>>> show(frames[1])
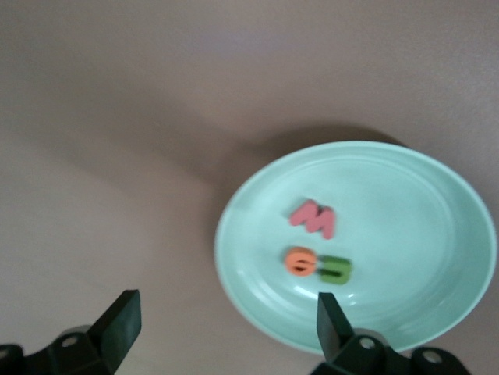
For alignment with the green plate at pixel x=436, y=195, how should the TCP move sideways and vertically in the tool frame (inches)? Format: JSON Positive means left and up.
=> {"left_in": -5.4, "up_in": 2.0}
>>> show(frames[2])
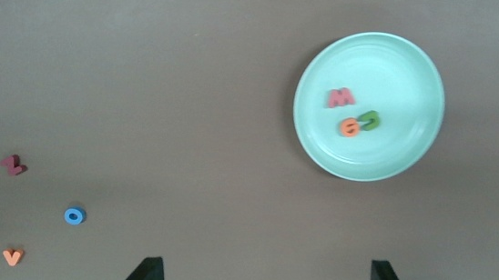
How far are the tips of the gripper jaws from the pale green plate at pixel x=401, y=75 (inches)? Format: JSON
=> {"result_in": 14.6}
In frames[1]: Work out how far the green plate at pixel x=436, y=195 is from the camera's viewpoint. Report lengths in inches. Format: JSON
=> {"result_in": 8.0}
